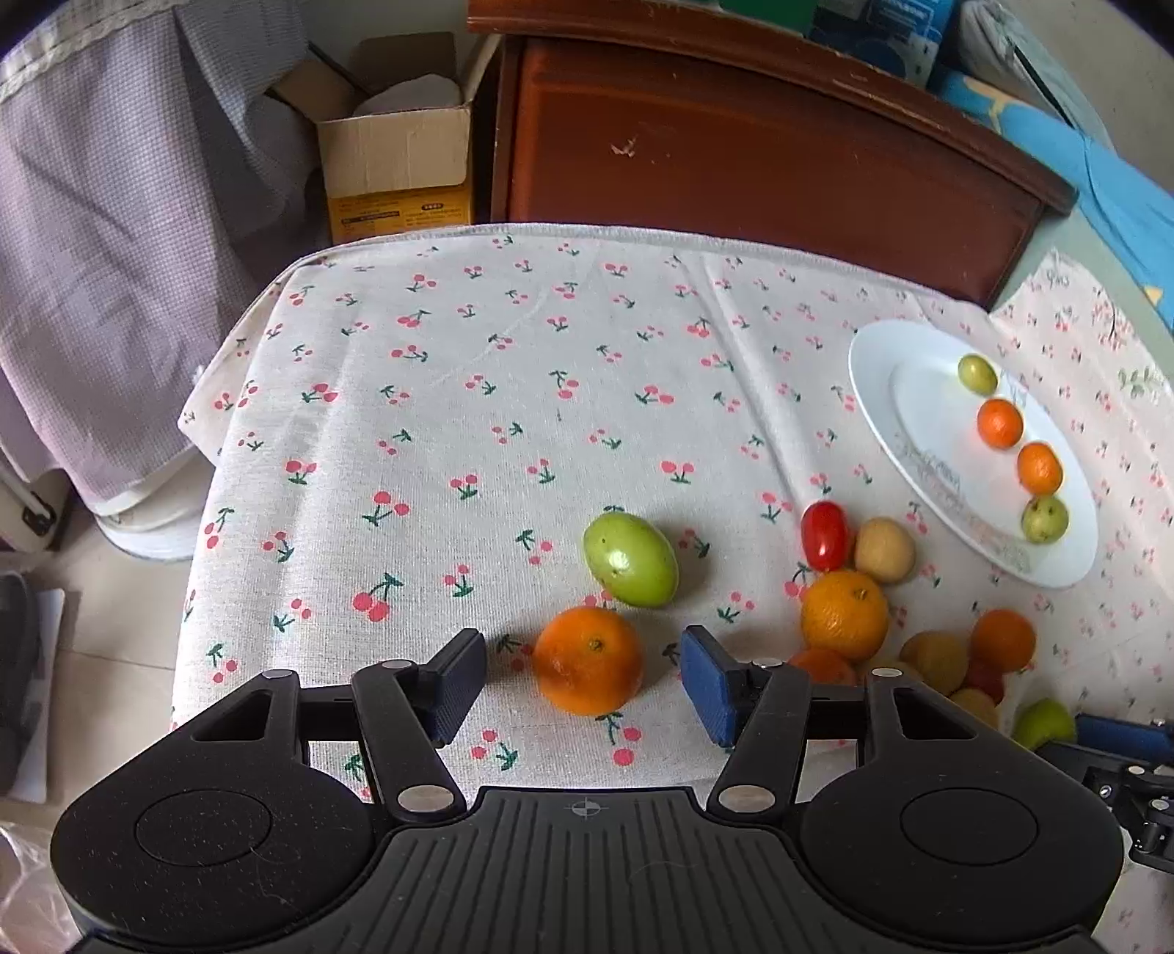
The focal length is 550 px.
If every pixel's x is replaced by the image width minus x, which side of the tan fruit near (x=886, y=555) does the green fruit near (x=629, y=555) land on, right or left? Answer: right
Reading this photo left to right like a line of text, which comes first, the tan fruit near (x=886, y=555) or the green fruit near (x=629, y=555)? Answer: the green fruit
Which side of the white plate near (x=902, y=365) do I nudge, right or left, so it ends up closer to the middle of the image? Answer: right
